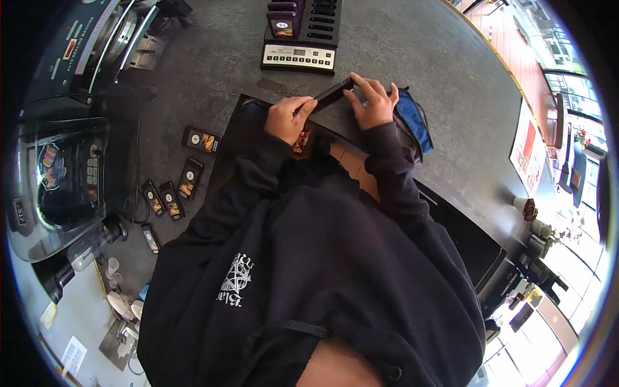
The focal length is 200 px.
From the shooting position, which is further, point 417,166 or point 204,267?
point 417,166

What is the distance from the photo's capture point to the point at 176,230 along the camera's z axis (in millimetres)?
437

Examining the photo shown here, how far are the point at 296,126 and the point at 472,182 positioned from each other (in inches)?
19.99

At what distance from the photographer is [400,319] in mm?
148

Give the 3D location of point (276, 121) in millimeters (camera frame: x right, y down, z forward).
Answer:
(-54, -131, 303)

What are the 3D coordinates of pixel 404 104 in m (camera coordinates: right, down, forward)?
(0.206, -0.209, 0.355)

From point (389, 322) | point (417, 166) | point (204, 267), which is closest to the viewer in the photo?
point (389, 322)

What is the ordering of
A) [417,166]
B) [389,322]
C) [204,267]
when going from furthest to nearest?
[417,166], [204,267], [389,322]

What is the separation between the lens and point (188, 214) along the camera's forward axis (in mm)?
425

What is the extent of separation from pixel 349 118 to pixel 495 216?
0.63 meters

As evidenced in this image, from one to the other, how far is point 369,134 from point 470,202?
0.41 meters

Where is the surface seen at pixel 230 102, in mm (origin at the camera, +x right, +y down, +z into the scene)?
(-161, -203, 349)

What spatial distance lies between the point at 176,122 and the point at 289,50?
291 millimetres

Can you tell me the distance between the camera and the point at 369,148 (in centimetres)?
33.5

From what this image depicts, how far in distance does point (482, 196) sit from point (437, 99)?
1.112 feet

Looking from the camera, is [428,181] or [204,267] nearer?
[204,267]

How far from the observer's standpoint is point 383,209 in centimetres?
33.4

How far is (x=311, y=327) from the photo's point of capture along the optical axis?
0.12m

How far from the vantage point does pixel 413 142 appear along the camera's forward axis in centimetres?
36.8

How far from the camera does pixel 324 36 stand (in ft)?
0.94

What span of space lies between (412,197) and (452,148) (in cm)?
23.6

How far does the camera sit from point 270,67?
1.058 ft
